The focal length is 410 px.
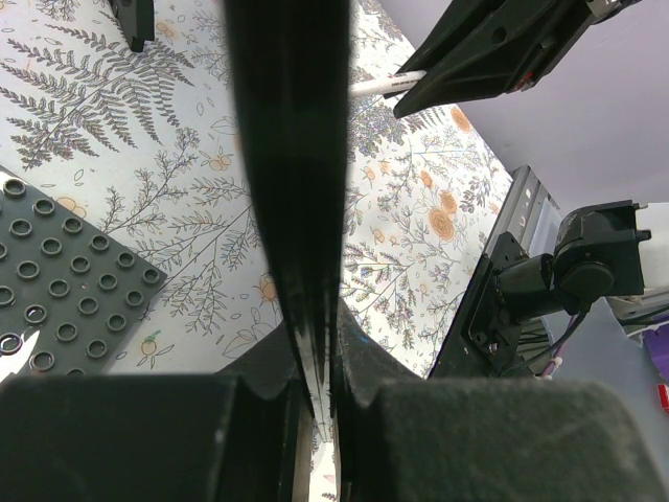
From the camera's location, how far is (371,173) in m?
0.41

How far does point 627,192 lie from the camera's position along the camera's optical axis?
61.0cm

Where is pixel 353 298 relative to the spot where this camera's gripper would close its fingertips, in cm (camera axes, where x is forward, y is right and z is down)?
(18.6, 2.4, 1.8)

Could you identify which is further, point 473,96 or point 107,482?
point 473,96

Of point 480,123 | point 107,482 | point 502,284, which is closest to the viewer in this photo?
point 107,482

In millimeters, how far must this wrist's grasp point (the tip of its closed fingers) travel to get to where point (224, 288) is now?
138

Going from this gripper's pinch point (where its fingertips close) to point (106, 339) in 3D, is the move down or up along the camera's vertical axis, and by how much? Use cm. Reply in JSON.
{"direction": "down", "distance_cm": 2.6}

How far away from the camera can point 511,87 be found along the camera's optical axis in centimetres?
27.9

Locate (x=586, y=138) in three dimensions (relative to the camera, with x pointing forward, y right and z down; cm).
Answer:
(59.2, 38.1, -17.0)

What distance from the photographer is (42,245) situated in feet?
0.67

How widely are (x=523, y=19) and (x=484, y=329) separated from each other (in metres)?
0.29

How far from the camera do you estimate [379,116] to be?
1.515 feet

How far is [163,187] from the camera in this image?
272 millimetres

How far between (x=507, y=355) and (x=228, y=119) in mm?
358

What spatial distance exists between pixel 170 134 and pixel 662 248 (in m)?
0.40

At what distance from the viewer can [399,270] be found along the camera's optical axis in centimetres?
38.2

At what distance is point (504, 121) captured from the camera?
0.63 m

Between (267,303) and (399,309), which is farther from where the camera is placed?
(399,309)

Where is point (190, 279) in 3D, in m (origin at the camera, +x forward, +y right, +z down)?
(0.259, -0.086, 0.016)

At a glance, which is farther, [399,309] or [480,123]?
[480,123]

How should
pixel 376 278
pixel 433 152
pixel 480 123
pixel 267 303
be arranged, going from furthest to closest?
pixel 480 123
pixel 433 152
pixel 376 278
pixel 267 303

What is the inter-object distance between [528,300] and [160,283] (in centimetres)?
36.7

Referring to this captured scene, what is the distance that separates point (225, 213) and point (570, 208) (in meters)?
0.60

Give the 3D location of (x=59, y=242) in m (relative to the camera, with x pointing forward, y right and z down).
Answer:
(0.211, -0.139, -0.007)

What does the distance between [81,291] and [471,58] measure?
25.8 centimetres

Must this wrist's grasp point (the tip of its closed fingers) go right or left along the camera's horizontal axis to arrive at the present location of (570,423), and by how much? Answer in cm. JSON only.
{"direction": "right", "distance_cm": 2.1}

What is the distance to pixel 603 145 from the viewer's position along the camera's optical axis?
0.59 meters
